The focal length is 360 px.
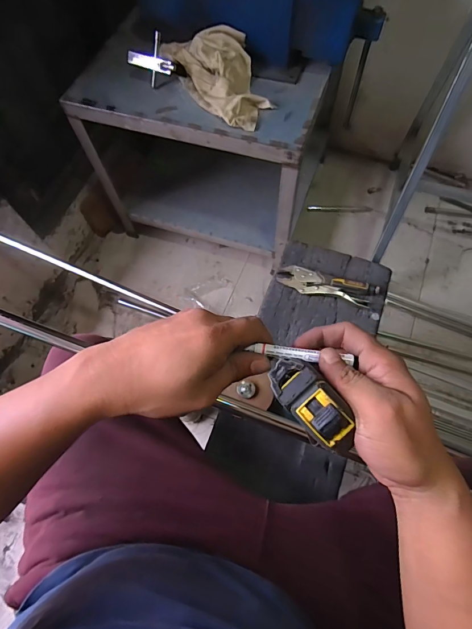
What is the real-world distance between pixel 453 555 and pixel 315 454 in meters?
0.400

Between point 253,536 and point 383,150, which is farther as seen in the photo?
point 383,150

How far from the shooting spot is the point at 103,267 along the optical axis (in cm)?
131.5

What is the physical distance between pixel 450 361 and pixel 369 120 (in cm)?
89.5

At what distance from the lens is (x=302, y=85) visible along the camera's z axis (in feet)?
2.785

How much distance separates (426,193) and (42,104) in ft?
4.397

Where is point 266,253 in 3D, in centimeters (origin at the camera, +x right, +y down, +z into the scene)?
(9.8, -19.8, 115.3)

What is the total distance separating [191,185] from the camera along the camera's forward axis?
1.178m

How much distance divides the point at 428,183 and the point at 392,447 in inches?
54.37

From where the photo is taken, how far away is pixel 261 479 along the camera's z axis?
2.076 ft

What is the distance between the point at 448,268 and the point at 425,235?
0.156 metres

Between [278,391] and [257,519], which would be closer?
[278,391]

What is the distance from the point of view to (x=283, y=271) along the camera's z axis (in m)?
0.802

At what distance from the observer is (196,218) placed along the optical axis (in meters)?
1.194

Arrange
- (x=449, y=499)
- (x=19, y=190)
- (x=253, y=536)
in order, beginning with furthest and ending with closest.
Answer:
(x=19, y=190), (x=253, y=536), (x=449, y=499)

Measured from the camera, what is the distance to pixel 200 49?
816mm

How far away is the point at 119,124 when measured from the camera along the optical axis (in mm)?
862

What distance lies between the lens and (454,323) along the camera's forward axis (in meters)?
1.175

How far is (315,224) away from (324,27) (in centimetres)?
64.0

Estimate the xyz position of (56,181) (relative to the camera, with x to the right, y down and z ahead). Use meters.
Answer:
(-0.604, -0.447, 1.200)

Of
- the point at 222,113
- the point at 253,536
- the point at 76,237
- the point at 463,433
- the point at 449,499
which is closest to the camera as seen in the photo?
the point at 449,499

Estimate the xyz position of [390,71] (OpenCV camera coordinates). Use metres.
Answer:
(0.502, -0.786, 1.156)

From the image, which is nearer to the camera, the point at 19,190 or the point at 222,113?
the point at 222,113
